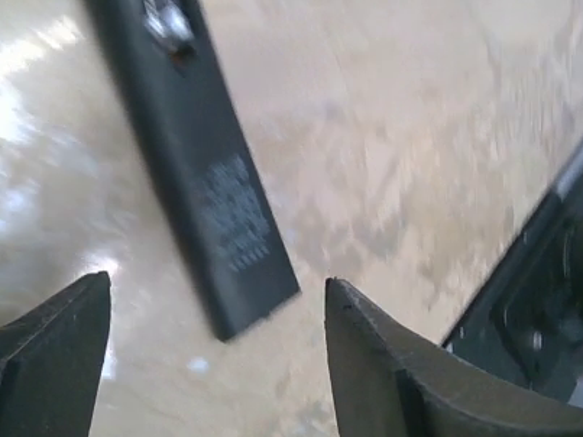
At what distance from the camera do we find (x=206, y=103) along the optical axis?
0.23 meters

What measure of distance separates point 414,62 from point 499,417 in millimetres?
308

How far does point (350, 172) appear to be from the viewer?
30.9 cm

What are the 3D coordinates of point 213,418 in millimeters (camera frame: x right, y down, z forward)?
(-35, 88, 248)

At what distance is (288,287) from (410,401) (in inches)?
6.98

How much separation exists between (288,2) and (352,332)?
215mm

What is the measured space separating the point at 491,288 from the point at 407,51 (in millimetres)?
165

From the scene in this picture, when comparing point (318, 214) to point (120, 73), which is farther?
point (318, 214)

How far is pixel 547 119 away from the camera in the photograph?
449 mm

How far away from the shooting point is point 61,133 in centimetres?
20.8

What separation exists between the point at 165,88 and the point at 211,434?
14.9 cm

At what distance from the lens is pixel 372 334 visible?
0.10 meters

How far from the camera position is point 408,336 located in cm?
10.6

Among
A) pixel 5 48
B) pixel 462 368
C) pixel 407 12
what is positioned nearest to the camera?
pixel 462 368

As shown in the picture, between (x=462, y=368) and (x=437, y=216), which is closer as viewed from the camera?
(x=462, y=368)

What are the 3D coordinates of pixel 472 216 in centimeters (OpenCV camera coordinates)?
(11.8, -0.2, 37.9)

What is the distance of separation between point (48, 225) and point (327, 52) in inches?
6.76

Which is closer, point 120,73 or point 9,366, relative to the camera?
point 9,366

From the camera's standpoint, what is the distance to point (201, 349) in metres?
0.24

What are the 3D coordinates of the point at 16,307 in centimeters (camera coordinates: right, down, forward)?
(-9.9, 3.2, 19.6)

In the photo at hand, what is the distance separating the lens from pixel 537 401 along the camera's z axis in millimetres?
78

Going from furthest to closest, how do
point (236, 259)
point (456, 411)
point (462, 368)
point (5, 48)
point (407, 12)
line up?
point (407, 12) > point (236, 259) > point (5, 48) > point (462, 368) > point (456, 411)

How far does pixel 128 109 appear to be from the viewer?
0.734ft
